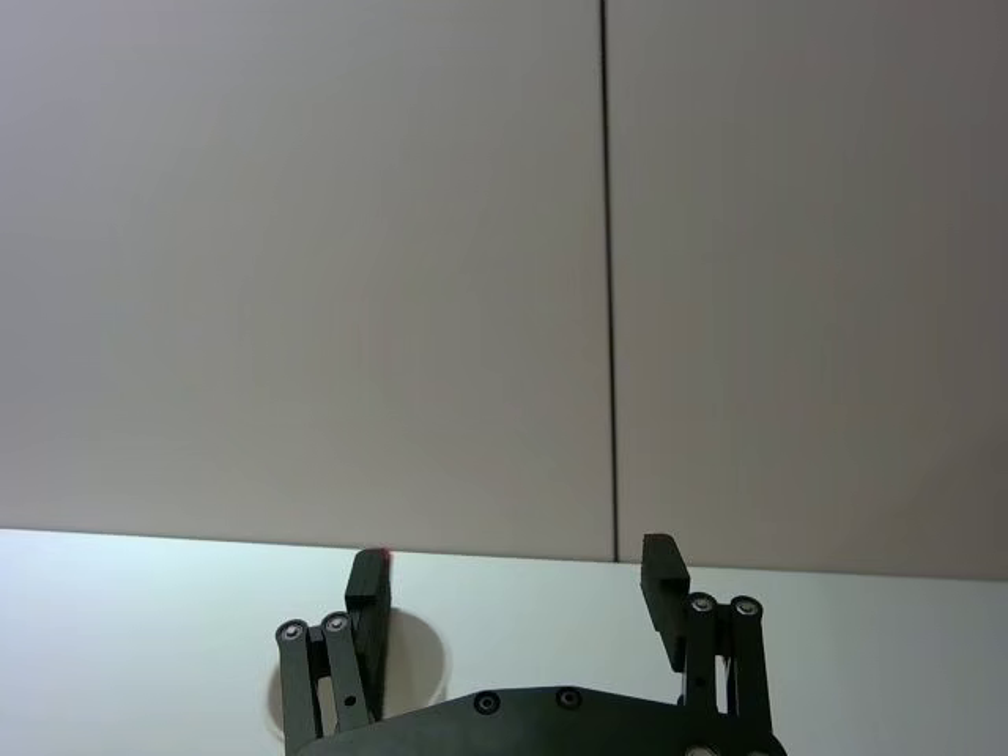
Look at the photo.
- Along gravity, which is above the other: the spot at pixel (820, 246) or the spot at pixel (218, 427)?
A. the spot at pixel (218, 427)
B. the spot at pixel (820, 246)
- B
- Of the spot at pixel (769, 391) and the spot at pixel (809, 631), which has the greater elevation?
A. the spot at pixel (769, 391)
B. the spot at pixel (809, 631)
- A
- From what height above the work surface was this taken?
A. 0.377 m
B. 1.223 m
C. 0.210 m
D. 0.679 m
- A
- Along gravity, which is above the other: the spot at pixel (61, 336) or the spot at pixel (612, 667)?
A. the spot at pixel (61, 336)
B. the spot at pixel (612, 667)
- A
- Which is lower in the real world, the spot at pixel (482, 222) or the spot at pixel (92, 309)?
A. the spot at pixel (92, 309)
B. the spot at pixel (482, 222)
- A
